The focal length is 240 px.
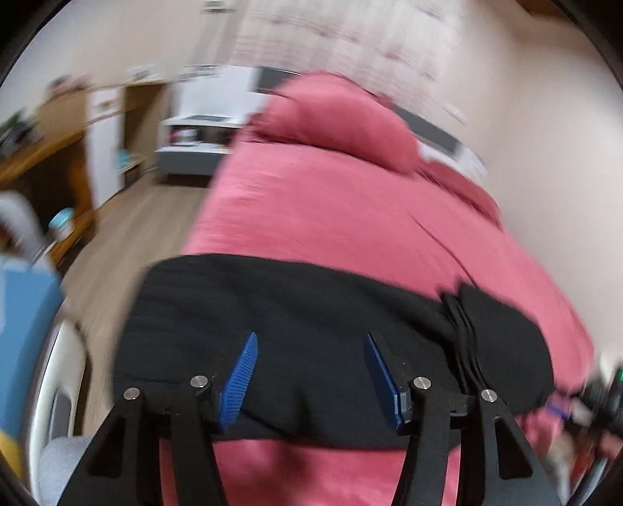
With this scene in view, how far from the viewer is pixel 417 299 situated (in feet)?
1.023

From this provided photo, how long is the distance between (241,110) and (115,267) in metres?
1.390

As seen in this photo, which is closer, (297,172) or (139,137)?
(297,172)

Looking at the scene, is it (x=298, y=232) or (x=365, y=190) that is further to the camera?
(x=365, y=190)

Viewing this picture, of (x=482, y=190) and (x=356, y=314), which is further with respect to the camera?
(x=482, y=190)

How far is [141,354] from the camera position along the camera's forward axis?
165 millimetres

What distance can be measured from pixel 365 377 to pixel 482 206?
5.080 ft

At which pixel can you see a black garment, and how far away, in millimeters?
(296, 296), 273 millimeters

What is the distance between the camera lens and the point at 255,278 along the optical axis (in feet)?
0.881

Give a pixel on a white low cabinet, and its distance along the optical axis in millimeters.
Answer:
(195, 148), 1355 millimeters

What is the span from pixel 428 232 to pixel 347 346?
0.483 metres

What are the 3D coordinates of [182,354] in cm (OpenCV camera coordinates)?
(-11.2, 7.5, 18.2)

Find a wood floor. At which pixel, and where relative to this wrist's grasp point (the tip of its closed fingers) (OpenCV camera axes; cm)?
(129,249), offset (-86.5, -12.8, 78.9)

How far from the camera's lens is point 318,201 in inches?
21.10

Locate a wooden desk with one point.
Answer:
(47, 164)

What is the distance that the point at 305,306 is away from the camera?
0.269 metres

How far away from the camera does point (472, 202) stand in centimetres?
125.1

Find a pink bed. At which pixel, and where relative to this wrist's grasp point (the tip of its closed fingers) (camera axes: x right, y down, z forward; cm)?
(331, 202), offset (5.3, -18.9, 41.4)

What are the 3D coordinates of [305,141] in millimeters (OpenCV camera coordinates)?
(-14, -570, 965)

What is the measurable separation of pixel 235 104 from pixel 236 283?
5.780 feet

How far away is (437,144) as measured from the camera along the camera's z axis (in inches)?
73.77

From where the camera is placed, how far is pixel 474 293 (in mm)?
354
